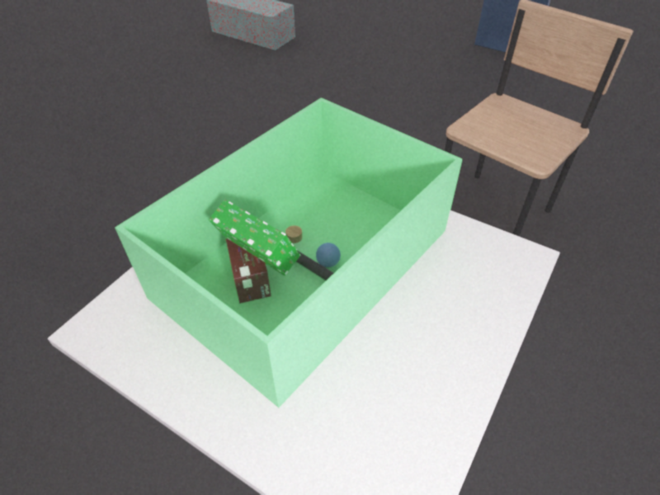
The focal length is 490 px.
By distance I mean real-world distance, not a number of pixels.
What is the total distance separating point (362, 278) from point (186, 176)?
5.971 feet

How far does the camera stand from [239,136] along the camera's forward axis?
2.758 meters

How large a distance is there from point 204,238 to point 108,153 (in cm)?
184.0

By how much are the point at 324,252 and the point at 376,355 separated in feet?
0.844

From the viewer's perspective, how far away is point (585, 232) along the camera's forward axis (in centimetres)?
223.6

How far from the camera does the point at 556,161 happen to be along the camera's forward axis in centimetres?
184.3

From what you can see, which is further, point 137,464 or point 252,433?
point 137,464

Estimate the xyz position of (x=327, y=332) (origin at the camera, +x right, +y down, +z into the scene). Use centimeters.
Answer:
(-0.5, 16.0, 92.7)

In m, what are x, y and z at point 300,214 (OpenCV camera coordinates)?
(-0.075, -0.086, 1.270)

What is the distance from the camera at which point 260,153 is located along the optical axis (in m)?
1.144

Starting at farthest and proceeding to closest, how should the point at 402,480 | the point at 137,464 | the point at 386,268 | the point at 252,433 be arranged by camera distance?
the point at 137,464
the point at 386,268
the point at 252,433
the point at 402,480

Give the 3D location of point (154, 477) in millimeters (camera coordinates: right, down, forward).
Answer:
(-539, 706, 1519)

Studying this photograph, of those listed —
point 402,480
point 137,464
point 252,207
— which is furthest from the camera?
point 137,464

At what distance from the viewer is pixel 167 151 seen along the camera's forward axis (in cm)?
266.5

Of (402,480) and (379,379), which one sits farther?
(379,379)

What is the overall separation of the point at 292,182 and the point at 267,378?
0.600m

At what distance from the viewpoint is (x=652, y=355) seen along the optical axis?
1.802m

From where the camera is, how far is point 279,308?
1068mm

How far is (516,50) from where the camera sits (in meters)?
2.014

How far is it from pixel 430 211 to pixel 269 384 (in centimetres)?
49.5

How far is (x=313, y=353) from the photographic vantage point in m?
0.921

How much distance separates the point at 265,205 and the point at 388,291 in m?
0.391
